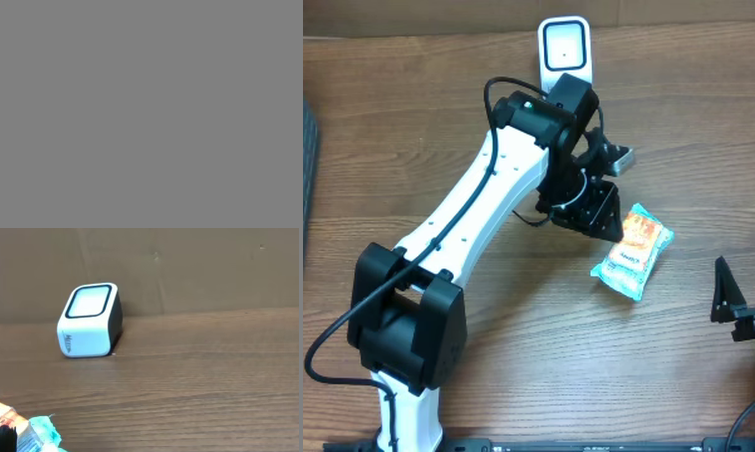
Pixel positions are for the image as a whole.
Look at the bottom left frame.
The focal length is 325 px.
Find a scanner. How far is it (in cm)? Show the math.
Position in the image: (90, 321)
Edges: (59, 320), (121, 320)
Span in the image = 121 - 59 = 62 px
Physical span ≈ 10.6 cm
Depth = focal length × physical span / span in the image = 325 × 10.6 / 62 = 55.6 cm
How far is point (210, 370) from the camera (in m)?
0.450
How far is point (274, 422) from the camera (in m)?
0.345
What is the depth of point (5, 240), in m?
0.655
